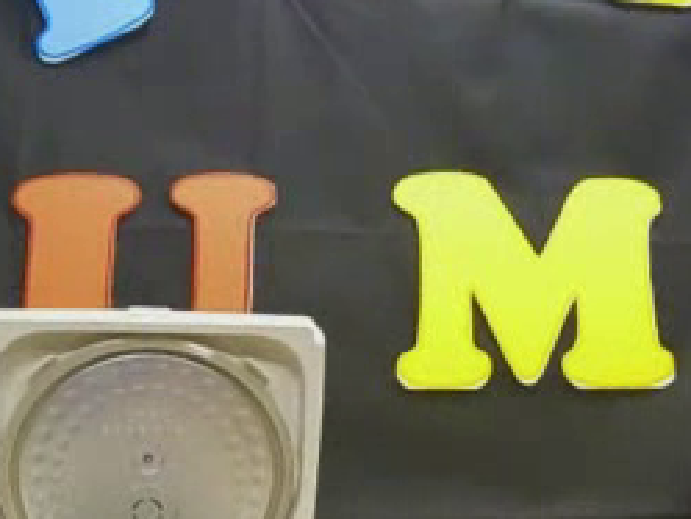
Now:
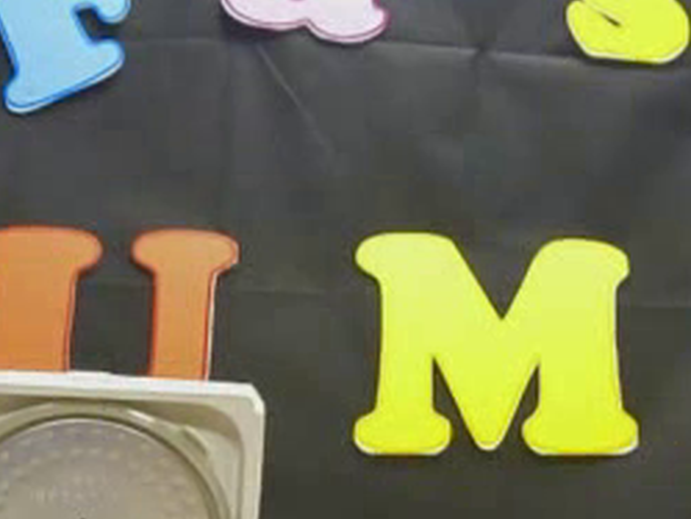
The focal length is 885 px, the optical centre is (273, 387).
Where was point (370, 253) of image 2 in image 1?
[407, 192]
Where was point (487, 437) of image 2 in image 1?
[527, 371]
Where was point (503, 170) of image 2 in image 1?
[535, 111]
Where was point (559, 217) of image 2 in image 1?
[591, 156]
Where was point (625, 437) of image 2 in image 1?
[663, 370]
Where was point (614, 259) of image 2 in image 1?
[647, 196]
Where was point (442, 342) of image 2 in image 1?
[480, 279]
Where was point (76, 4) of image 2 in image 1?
out of view
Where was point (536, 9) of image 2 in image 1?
out of view
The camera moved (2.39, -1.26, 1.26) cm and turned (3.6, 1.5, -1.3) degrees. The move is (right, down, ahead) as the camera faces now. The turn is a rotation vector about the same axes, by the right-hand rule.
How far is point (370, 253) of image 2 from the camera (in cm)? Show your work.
In image 1: (407, 192)
Lens distortion: too large to triangulate
Estimated depth ≈ 104.8 cm
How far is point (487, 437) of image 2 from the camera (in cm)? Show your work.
In image 1: (527, 371)
Lens distortion: too large to triangulate
Estimated depth ≈ 102.2 cm
